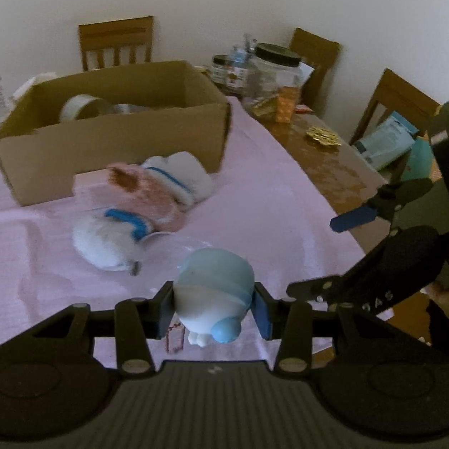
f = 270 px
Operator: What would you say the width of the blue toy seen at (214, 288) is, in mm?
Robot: About 39 mm, judging by the image.
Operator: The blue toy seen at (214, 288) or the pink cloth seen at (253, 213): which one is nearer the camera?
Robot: Should be the blue toy.
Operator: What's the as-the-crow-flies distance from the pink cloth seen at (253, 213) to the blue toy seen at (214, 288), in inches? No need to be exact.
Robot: They're about 8 in apart.
